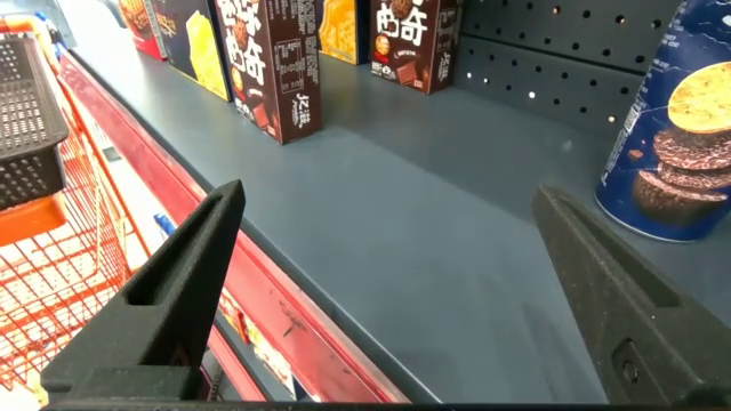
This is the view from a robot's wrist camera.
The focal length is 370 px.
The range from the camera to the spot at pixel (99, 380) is 0.060 m.
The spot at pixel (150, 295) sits 0.082 m from the camera.
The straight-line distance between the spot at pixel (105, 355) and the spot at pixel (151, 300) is 0.017 m.
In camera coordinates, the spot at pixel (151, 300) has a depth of 0.081 m.
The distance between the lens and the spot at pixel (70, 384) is 0.062 m.
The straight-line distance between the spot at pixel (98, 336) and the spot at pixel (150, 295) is 0.014 m.
